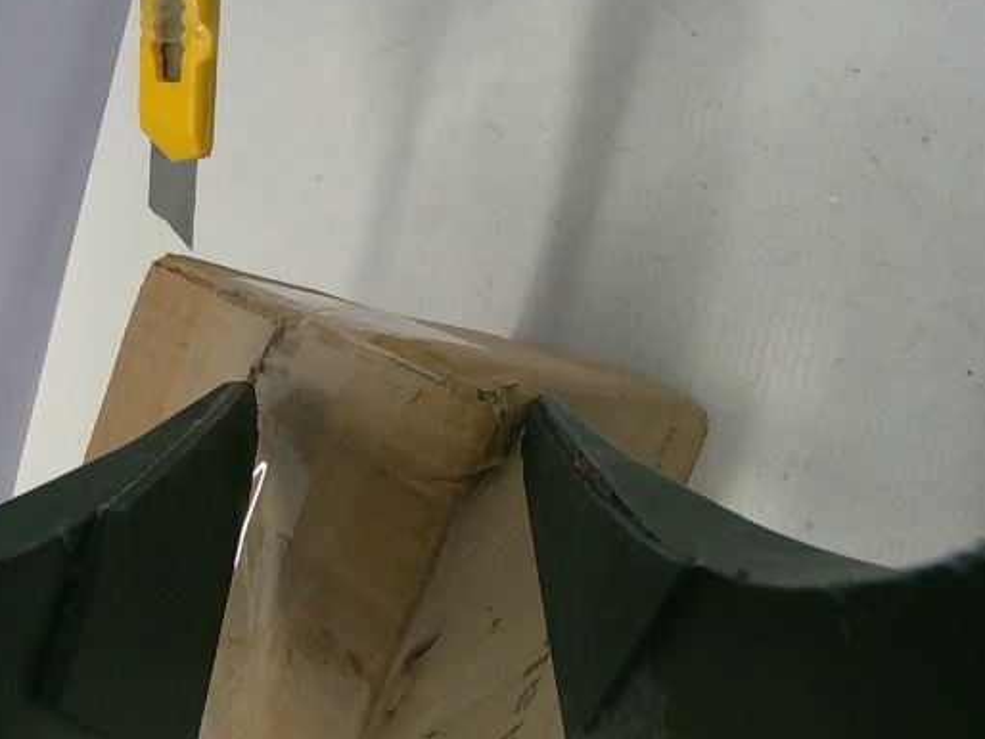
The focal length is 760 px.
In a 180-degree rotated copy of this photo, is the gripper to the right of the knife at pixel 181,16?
No.
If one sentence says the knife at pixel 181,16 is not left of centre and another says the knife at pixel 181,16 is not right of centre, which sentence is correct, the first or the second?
The second.
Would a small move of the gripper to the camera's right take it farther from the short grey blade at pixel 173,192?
Yes.
